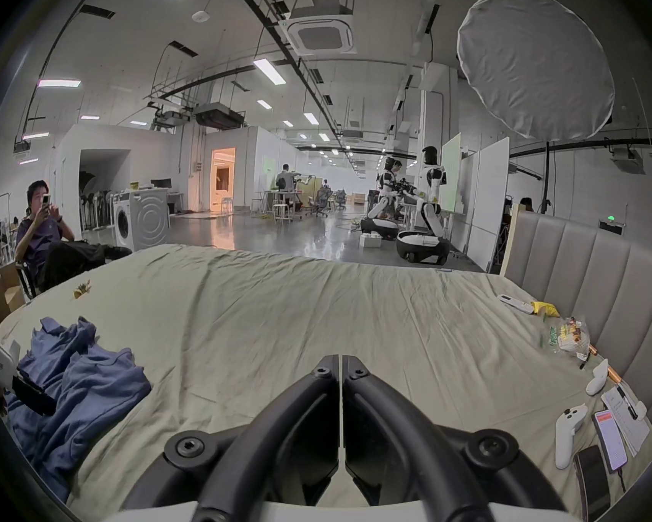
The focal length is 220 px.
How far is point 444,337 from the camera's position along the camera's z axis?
443mm

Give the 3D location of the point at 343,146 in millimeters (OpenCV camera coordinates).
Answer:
(550, -3921, 6765)

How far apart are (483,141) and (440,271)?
692.6 cm

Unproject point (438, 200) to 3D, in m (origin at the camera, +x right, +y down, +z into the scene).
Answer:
(1.421, -0.786, 2.464)

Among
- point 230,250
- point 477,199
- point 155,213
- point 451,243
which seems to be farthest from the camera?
point 451,243

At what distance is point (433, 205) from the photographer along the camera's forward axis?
255.6cm

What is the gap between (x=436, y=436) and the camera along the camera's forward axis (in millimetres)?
44

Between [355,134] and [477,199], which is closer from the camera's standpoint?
[477,199]

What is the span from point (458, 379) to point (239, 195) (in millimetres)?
7635

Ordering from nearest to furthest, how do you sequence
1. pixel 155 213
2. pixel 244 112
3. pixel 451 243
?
pixel 155 213
pixel 451 243
pixel 244 112

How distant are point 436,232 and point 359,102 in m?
6.241

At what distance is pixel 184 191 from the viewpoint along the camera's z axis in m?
6.211

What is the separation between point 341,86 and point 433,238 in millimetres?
6271

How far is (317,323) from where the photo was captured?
497 mm

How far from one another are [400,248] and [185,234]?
161.45 inches

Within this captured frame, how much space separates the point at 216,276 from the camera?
0.709 metres

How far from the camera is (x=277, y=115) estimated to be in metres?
6.622

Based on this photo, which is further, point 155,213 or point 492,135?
point 492,135

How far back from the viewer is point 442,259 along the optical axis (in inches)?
102.44

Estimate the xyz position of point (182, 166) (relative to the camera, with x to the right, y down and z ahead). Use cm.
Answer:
(-496.9, -322.6, 597.6)

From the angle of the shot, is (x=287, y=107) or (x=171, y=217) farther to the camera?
(x=287, y=107)

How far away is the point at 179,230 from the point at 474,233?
19.261ft

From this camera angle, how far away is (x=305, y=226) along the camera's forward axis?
16.289 ft
